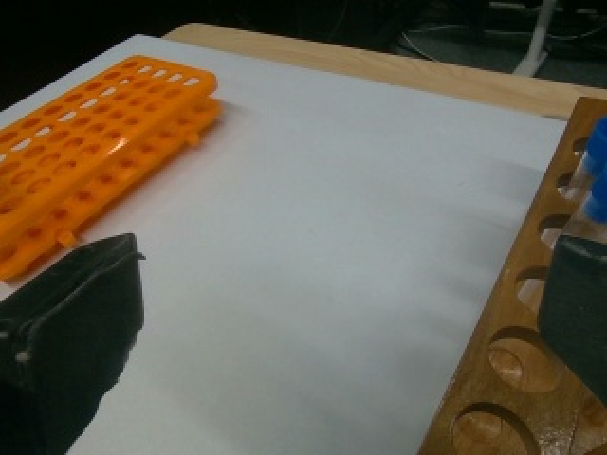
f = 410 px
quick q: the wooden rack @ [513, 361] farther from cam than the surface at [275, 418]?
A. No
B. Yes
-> A
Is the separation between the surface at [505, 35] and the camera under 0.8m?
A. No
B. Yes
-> A
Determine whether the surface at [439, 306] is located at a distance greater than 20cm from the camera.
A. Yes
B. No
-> A
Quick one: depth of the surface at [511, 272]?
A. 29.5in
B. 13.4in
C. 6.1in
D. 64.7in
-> C
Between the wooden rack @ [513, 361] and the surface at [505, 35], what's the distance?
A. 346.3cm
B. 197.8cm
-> B
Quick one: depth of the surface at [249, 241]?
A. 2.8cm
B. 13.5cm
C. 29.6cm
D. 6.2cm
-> C
